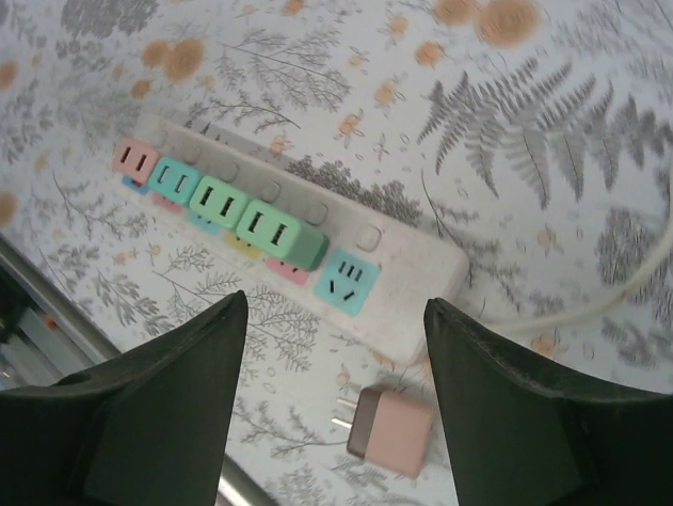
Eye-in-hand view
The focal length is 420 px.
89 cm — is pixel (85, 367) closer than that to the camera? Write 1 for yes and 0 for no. 1
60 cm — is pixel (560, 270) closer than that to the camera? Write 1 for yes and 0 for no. 1
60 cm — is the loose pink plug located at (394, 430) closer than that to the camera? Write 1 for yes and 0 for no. 1
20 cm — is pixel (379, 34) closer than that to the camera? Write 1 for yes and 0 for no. 0
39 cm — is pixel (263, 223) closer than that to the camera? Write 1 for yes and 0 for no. 1
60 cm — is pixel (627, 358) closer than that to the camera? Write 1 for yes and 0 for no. 1
